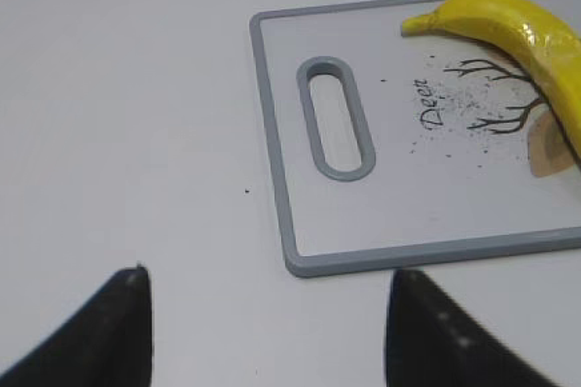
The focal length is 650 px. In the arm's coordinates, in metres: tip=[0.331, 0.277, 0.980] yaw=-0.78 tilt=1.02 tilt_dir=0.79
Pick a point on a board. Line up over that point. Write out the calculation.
Board: pixel (293, 179)
Going straight down, the gripper lands: below the image
Error right in the image ≈ 0.019 m
Error up in the image ≈ 0.189 m
Image right, in the arm's axes = (cos(yaw), sin(yaw)) = (cos(-0.78), sin(-0.78)) = (0.711, -0.703)
Image up, in the arm's axes = (-sin(yaw), cos(yaw)) = (0.703, 0.711)
Move = error right · image right + error up · image up = 0.019 · (0.711, -0.703) + 0.189 · (0.703, 0.711) = (0.146, 0.121) m
New position = tip + move = (0.331, 0.277) + (0.146, 0.121) = (0.477, 0.398) m
Length of the move = √(0.146² + 0.121²) = 0.190 m
Already lined up (within 0.02 m)? 0.190 ≥ 0.02, so no
